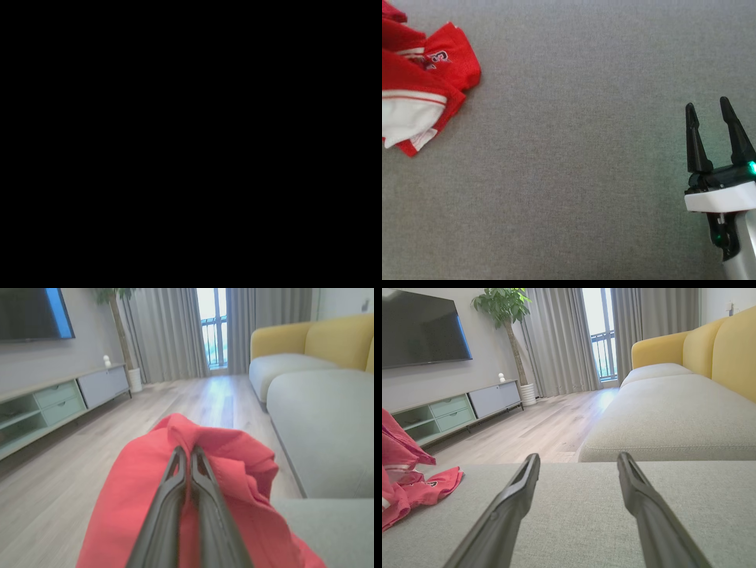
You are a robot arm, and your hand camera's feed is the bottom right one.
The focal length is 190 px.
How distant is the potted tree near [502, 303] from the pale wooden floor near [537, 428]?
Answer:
6.9 feet
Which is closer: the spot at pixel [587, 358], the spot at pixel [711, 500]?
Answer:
the spot at pixel [711, 500]
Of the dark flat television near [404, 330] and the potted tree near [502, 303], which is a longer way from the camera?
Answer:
the potted tree
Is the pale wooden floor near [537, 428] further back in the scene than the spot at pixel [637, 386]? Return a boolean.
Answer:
true
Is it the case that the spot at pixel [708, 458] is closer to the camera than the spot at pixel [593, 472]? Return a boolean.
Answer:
false
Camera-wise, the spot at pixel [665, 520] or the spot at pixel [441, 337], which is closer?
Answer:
the spot at pixel [665, 520]
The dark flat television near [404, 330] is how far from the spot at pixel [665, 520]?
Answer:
8.9 feet
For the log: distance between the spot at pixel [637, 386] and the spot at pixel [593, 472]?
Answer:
3.1 feet
